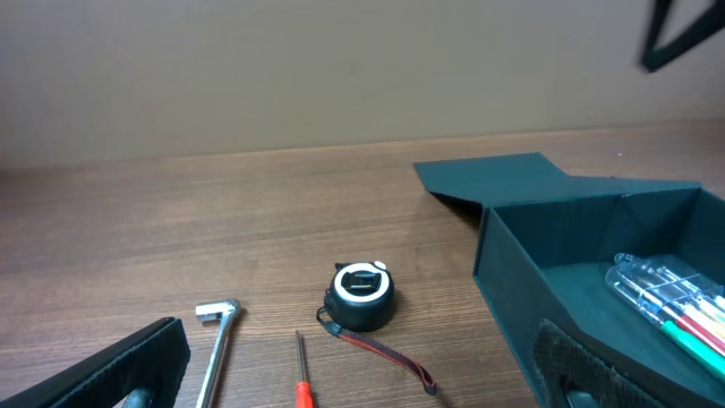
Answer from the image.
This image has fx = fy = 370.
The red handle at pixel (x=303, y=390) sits 17.9 centimeters from the gripper's fingertips.
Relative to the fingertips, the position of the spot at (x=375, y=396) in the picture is lower.
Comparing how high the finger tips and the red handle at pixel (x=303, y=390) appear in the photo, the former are higher.
